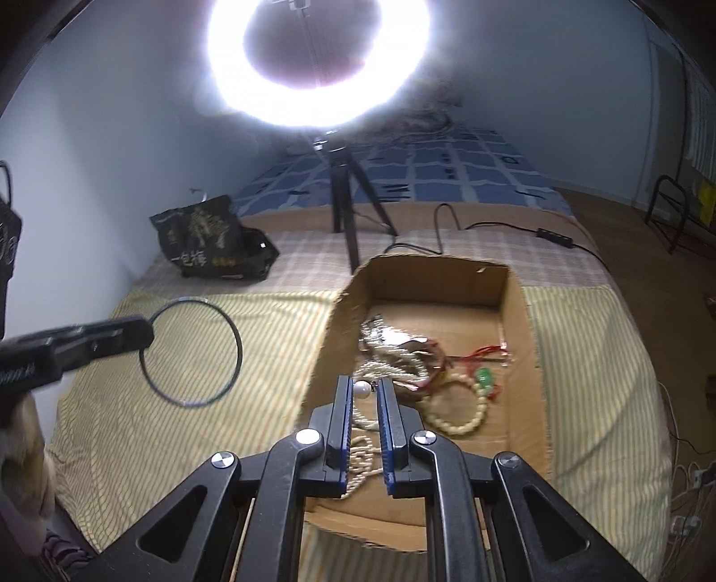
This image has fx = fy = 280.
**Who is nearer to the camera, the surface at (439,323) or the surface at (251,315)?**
the surface at (439,323)

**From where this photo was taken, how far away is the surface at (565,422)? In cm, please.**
19.3 cm

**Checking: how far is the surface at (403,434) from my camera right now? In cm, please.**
8.2 cm

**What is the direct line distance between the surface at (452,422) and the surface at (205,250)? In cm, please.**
43.4 cm

